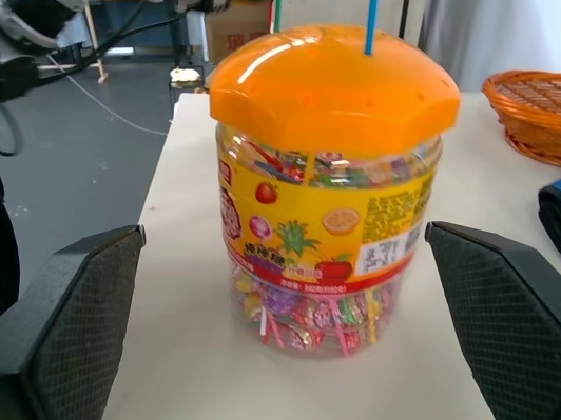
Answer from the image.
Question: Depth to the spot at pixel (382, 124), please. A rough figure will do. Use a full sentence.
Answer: The distance between the lens and the spot at pixel (382, 124) is 18 cm.

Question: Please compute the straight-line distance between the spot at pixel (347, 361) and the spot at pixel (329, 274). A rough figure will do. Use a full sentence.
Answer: Measured point to point, the spot at pixel (347, 361) and the spot at pixel (329, 274) are 9 cm apart.

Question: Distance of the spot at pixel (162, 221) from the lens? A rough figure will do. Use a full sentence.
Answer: The camera is separated from the spot at pixel (162, 221) by 41 cm.

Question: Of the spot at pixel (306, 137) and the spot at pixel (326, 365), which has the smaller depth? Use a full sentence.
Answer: Between the spot at pixel (326, 365) and the spot at pixel (306, 137), the nearer to the camera turns out to be the spot at pixel (306, 137).

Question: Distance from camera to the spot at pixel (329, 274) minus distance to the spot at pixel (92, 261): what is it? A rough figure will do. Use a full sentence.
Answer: Relative to the spot at pixel (92, 261), the spot at pixel (329, 274) is further back by 16 cm.

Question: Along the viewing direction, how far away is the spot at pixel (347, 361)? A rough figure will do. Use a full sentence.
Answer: From the lens, the spot at pixel (347, 361) is about 28 cm away.

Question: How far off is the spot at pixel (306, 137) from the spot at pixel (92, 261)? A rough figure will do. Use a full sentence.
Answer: The estimated distance from the spot at pixel (306, 137) to the spot at pixel (92, 261) is 13 cm.

